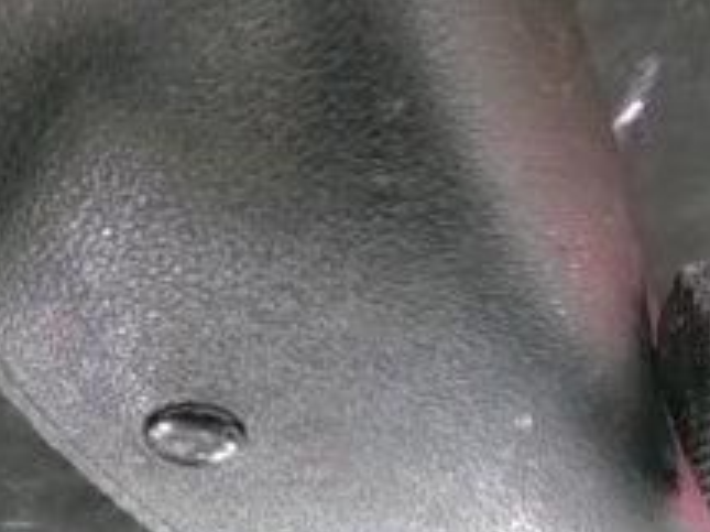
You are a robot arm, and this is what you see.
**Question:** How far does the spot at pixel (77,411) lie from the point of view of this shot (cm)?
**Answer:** It's about 9.9 cm away.

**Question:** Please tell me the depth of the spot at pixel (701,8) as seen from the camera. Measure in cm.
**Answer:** Approximately 13.3 cm.

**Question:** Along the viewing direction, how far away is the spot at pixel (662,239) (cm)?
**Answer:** The camera is 15.0 cm from the spot at pixel (662,239).

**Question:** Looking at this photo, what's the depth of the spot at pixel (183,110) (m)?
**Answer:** Maybe 0.086 m.

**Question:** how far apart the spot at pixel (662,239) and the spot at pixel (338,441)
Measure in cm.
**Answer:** It comes to 6.6 cm.

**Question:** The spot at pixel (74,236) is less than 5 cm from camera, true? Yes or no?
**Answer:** No

